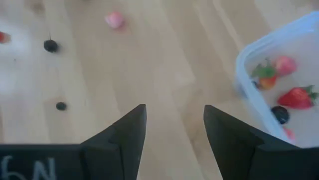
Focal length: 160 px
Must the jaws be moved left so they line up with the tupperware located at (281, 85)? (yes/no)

no

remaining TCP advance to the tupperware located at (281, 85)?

134 millimeters

